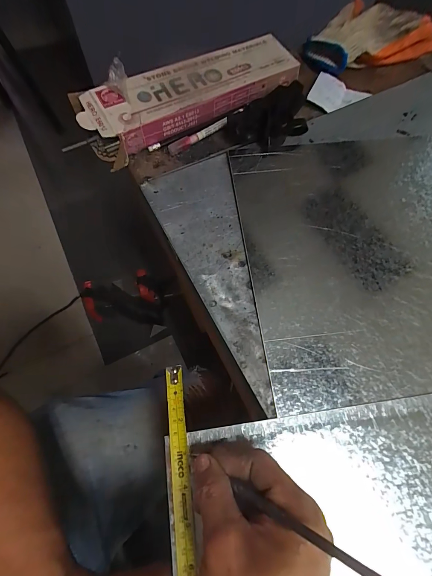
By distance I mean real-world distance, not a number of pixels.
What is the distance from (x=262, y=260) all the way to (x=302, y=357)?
114mm

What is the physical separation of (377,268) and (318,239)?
0.073 metres

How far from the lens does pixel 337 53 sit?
46.5 centimetres

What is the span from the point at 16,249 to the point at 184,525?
2170 millimetres

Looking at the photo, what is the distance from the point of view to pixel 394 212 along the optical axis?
353 millimetres

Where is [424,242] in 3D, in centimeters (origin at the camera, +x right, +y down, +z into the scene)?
(24.9, -5.5, 33.5)

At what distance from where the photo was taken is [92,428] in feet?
1.205

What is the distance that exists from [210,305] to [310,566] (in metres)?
0.208

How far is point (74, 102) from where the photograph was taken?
1.280ft

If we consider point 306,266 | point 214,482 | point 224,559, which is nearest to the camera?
point 224,559

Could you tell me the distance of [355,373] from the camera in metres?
0.270

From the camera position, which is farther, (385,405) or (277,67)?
(277,67)

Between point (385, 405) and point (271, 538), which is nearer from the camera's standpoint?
point (271, 538)

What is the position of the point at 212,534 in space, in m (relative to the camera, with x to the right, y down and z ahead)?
(-0.002, 0.143, 0.163)

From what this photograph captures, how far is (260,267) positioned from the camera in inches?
12.59

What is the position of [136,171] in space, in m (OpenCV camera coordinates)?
(-0.108, -0.159, 0.385)

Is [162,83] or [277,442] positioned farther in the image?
[162,83]

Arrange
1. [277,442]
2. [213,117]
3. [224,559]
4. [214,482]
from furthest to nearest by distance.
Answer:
[213,117], [277,442], [214,482], [224,559]

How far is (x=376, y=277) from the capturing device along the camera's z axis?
315 mm

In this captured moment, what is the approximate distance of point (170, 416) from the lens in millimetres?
255

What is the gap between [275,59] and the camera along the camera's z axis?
43.6 centimetres

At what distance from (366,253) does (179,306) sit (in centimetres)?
80.7

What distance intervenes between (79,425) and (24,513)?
135 mm
